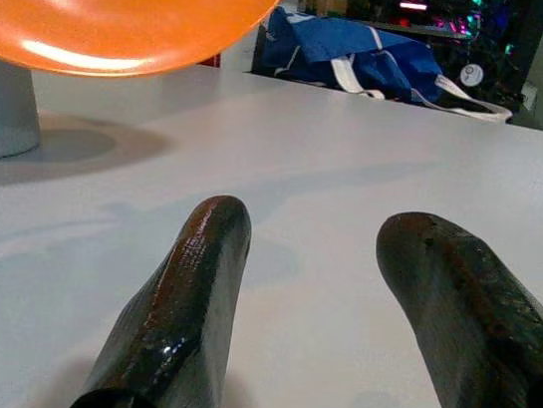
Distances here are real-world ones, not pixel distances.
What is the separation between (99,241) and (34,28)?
5.13 inches

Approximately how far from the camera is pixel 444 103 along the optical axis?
819mm

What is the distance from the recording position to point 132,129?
0.40 metres

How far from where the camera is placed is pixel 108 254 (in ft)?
0.67

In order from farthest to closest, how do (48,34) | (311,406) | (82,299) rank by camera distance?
(48,34), (82,299), (311,406)

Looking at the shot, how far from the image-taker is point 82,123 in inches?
16.04

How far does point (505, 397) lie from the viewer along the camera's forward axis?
59 mm

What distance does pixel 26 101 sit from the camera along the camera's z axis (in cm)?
32.4

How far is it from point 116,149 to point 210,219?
0.29 m

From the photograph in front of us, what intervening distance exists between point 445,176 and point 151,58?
0.889ft

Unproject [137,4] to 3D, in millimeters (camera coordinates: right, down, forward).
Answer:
(-87, -130, 266)

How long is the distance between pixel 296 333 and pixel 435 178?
25.3cm

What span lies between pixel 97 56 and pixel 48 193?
0.300 ft

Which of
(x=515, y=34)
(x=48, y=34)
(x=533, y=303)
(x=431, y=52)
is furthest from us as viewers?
(x=515, y=34)

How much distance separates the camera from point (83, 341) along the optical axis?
15.2 cm

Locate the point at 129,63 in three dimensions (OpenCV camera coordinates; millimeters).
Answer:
(-88, -87, 254)

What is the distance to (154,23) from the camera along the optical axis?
270 mm

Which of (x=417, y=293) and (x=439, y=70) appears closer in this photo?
(x=417, y=293)

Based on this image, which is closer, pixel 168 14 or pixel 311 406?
pixel 311 406

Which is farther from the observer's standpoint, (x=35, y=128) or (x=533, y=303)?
(x=35, y=128)

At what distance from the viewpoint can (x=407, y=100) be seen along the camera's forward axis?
2.659 ft

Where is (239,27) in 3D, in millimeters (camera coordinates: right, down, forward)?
(-21, -118, 271)

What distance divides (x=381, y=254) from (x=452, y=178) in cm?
29.8
